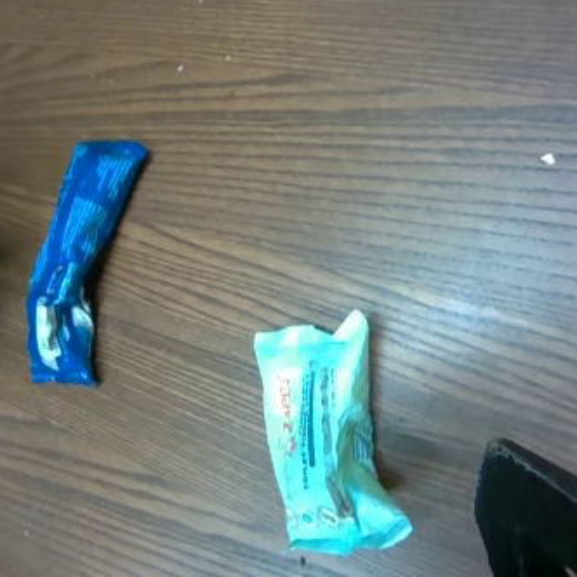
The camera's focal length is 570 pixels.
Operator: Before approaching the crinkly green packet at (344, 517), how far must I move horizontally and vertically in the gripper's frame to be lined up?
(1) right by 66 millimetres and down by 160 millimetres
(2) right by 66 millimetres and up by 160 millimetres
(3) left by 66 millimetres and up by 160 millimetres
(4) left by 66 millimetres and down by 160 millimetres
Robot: (1)
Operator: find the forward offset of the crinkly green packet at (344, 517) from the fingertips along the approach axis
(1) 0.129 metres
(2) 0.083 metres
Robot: (1)
